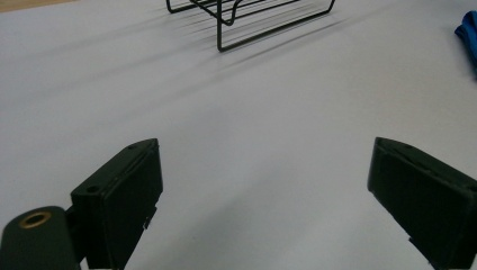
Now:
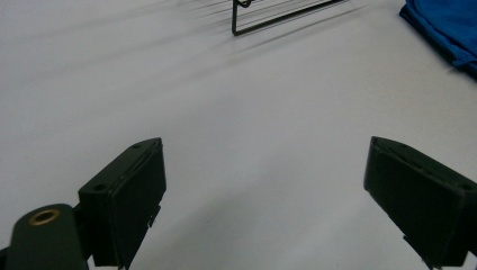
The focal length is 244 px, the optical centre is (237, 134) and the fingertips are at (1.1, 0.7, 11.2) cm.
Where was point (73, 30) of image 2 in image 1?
[63, 51]
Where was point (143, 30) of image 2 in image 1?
[131, 49]
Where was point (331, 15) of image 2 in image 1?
[313, 29]
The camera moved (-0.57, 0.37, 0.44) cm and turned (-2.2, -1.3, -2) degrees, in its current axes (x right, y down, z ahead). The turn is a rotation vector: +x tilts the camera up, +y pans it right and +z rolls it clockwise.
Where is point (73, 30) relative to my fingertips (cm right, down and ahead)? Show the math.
Same point in image 1: (63, 51)
Lens distortion: small
Corrected for the turn = (63, 51) rotated by (2.2, 1.3, 2) degrees = (72, 36)
Disparity in y = 36 - 30 = 6 px, too small to triangulate
Estimated depth ≈ 23.1 cm
Right of the camera ≈ -15.7 cm
Down from the camera ≈ -9.9 cm
Offset = (right, down, depth) - fingertips = (-15.7, -9.9, 23.1) - (1.1, 0.7, 11.2) = (-16.8, -10.6, 11.9) cm
Is that point where the fingertips would close? no
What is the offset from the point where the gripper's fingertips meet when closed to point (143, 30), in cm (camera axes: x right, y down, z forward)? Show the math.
Same point in image 1: (131, 49)
Lens distortion: small
Corrected for the turn = (131, 49) rotated by (2.2, 1.3, 2) degrees = (139, 36)
Disparity in y = 36 - 30 = 6 px, too small to triangulate
Estimated depth ≈ 24.1 cm
Right of the camera = (x - centre x) · depth / focal length = (143 - 237) · 24.1 / 244 = -9.3 cm
Down from the camera = (y - centre y) · depth / focal length = (30 - 134) · 24.1 / 244 = -10.3 cm
Offset = (right, down, depth) - fingertips = (-9.3, -10.3, 24.1) - (1.1, 0.7, 11.2) = (-10.4, -11.0, 12.9) cm
Is that point where the fingertips would close? no
